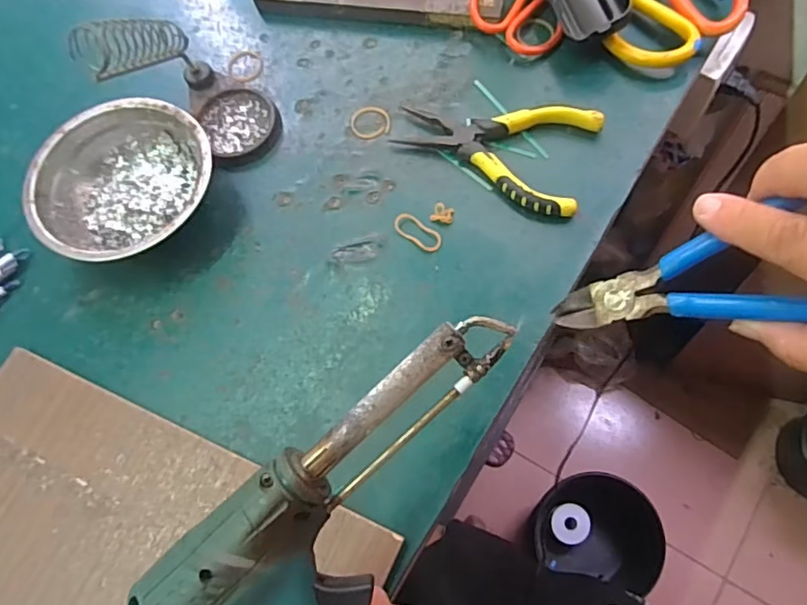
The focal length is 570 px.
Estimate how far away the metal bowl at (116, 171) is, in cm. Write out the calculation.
Edges: (23, 183), (210, 183)
Real span across the line of sight ≈ 13.7 cm
Span in pixels = 210 - 23 = 187 px
Depth = focal length * real span / span in pixels = 570 * 13.7 / 187 = 41.8 cm
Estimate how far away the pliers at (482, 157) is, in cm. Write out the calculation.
Edges: (390, 141), (574, 199)
Real span across the line of sight ≈ 14.3 cm
Span in pixels = sqrt((574 - 390)^2 + (199 - 141)^2) = 193 px
Depth = focal length * real span / span in pixels = 570 * 14.3 / 193 = 42.2 cm
